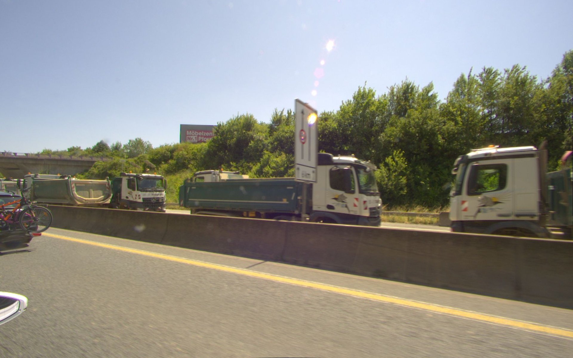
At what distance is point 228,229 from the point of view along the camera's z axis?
7223 millimetres

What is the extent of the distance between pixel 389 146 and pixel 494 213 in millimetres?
23625

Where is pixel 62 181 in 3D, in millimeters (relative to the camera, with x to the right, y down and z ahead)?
(-14560, -163, 18992)

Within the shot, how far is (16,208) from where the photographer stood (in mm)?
6977

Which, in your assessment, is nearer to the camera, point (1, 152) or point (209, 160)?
point (209, 160)

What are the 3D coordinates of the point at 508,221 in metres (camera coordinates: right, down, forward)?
(5.76, 0.92, 7.61)

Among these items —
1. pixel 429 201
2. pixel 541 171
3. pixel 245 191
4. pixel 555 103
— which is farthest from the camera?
pixel 555 103

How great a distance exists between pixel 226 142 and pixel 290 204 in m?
40.4

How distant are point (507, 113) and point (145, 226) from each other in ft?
108

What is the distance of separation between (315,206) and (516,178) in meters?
5.71

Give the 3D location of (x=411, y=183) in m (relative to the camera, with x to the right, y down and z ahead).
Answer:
(11.21, -0.05, 26.28)

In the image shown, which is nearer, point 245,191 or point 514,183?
point 514,183

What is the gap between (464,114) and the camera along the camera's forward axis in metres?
31.8

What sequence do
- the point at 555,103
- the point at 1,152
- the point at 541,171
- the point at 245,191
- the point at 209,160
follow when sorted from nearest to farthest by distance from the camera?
the point at 541,171 < the point at 245,191 < the point at 555,103 < the point at 209,160 < the point at 1,152

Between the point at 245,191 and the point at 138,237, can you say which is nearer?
the point at 138,237

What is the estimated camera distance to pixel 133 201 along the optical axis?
2006 centimetres

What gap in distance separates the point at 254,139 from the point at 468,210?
39885 mm

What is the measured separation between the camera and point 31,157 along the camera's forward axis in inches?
2623

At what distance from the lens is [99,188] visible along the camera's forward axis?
19.9 metres

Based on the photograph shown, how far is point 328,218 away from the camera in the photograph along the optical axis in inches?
417

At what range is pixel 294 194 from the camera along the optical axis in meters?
10.6

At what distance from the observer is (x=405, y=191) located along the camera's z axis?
26471 millimetres

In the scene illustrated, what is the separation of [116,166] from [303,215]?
59.3m
